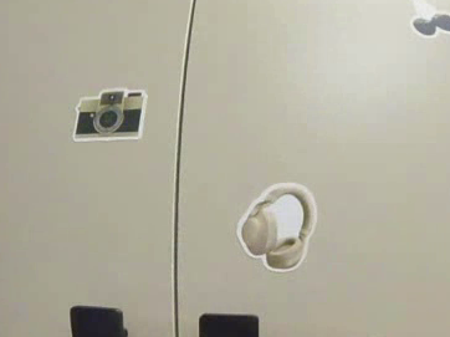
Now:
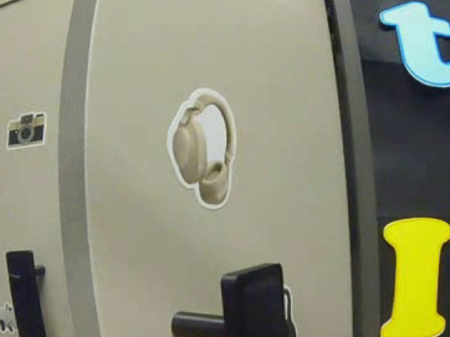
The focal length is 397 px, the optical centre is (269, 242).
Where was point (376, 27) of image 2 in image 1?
hidden
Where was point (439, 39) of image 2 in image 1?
out of view
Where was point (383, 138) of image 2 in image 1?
hidden
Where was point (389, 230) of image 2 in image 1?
out of view
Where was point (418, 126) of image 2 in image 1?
out of view
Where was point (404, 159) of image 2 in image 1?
out of view
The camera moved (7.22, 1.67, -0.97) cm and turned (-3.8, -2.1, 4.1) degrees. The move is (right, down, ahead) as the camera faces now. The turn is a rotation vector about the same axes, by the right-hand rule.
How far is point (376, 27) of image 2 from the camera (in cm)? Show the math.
Same point in image 1: hidden, so can't triangulate
Depth: about 78.9 cm
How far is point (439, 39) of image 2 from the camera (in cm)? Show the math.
Same point in image 1: out of view, so can't triangulate
Depth: about 79.5 cm
